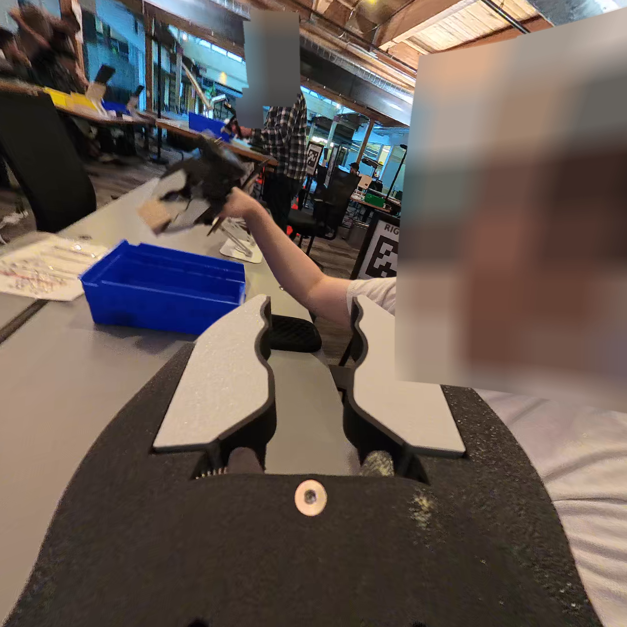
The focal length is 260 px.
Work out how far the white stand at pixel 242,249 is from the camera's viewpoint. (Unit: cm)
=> 108.7 centimeters
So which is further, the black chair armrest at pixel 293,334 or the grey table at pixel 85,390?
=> the black chair armrest
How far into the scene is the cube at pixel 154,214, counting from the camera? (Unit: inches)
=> 17.1 inches
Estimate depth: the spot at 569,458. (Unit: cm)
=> 25.7 centimeters
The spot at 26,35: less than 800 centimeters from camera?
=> yep
